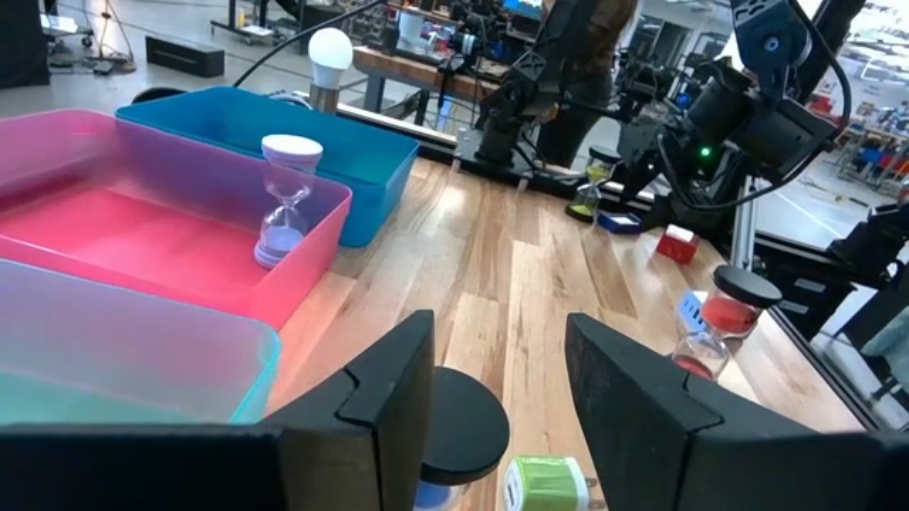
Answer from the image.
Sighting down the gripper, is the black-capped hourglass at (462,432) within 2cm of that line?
No.

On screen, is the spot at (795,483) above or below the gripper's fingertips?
Below.

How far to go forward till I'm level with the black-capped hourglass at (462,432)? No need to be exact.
Around 3cm.

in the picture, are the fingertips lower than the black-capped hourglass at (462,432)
No.

